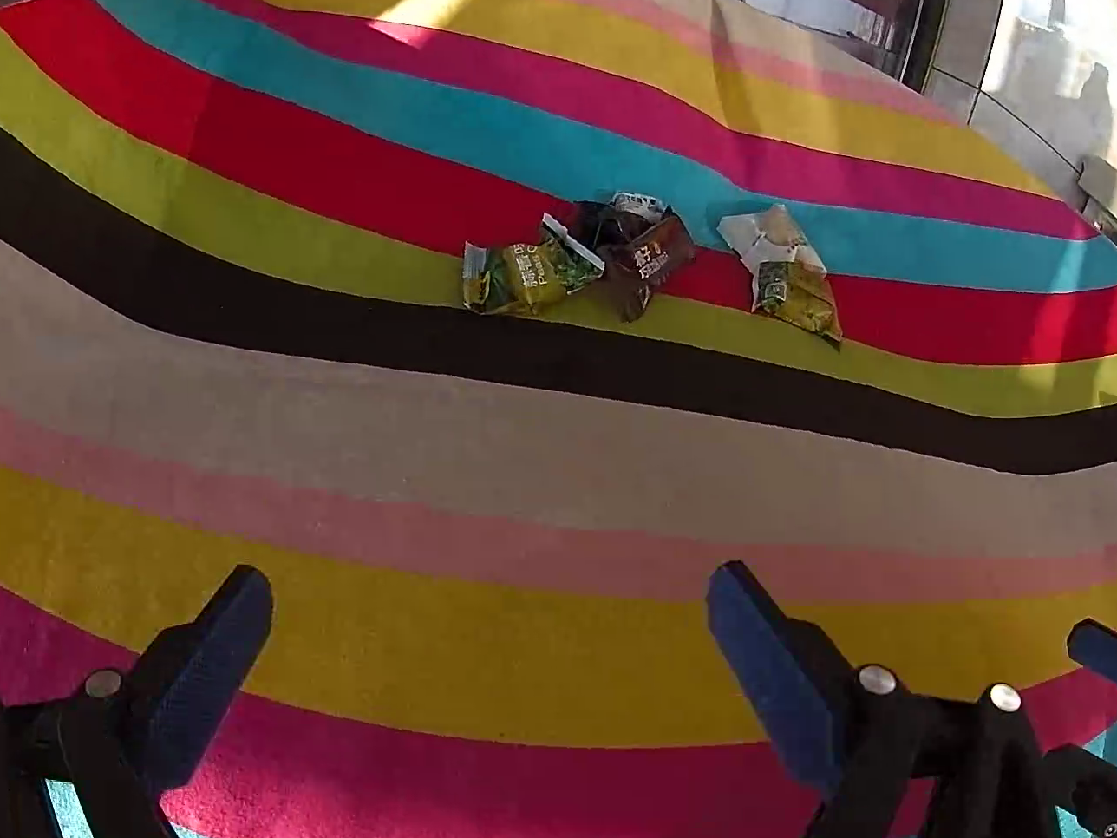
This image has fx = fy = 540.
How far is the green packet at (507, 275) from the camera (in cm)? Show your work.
Real span ≈ 5.9 cm
Endpoints: (462, 292), (585, 246)
Span in the image = √((585 − 462)² + (292 − 246)²) = 131 px
Distance from the camera = focal length × real span ÷ span in the image = 540 × 5.9 ÷ 131 = 24.3 cm
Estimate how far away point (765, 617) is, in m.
0.084
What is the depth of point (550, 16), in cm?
28.1
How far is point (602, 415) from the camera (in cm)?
19.9
